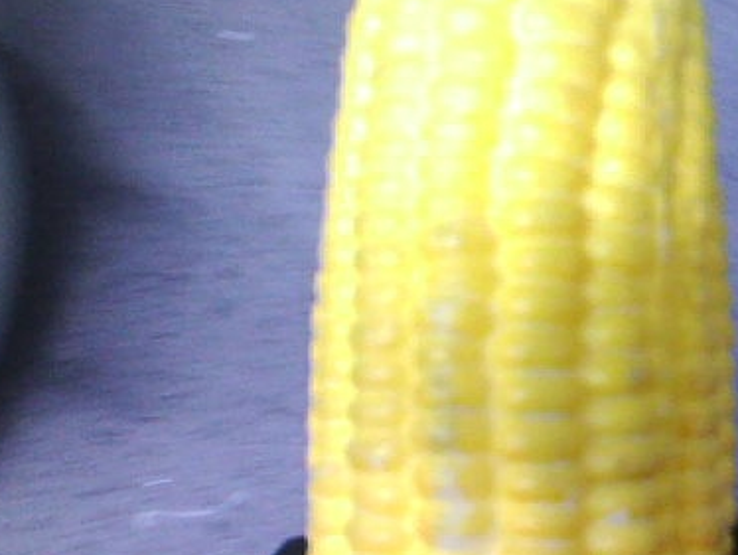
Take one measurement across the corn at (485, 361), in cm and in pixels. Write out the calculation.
Real size ≈ 4.3 cm
Opposite edges: (312, 361), (735, 361)
Size in the image = 735 − 312 = 423 px
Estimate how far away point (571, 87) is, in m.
0.09
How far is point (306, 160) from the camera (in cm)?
31.8
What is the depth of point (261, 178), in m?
0.32
